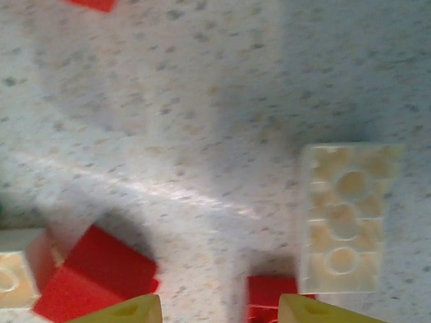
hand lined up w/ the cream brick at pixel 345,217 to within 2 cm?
No
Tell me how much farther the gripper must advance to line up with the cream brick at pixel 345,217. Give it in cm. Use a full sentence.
The fingertips would come level with the cream brick at pixel 345,217 after a forward move of 3.8 cm.
